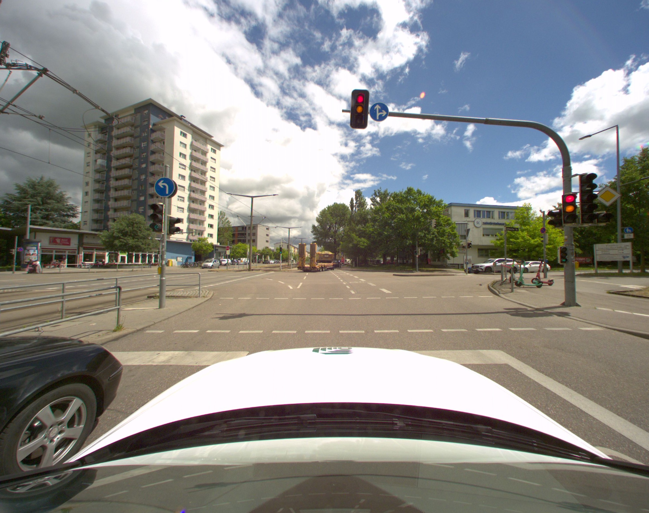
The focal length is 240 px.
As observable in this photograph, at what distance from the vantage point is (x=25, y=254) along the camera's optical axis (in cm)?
3198

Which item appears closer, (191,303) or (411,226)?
(191,303)

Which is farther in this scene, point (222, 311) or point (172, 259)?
point (172, 259)

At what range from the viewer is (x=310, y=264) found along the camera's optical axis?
2925cm

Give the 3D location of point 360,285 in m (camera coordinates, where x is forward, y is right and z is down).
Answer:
(13.51, 1.77, 1.66)

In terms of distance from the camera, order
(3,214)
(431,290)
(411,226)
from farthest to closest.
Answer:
(411,226) > (431,290) > (3,214)

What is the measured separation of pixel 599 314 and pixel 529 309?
50.4 inches

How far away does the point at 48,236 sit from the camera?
39321mm

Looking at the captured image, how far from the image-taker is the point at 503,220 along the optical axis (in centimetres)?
4077

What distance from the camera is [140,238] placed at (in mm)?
41054

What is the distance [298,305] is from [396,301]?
3330 mm

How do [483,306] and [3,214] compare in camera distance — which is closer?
[3,214]

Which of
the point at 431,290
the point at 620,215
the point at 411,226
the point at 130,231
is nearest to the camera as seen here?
the point at 431,290

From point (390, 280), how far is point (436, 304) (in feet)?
27.6

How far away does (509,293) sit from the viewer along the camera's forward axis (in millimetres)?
9171

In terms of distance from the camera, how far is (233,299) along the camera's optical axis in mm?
8993

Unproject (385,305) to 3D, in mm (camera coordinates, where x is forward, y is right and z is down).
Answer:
(7518, 1745, 1557)

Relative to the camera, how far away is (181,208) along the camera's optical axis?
62145 mm

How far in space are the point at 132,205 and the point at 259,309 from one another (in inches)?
2956

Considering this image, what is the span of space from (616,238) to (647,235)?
1381 millimetres

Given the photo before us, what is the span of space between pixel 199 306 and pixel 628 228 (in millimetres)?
25397

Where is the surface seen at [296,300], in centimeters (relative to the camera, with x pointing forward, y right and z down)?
(860, -115, 160)

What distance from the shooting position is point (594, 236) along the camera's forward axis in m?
42.9
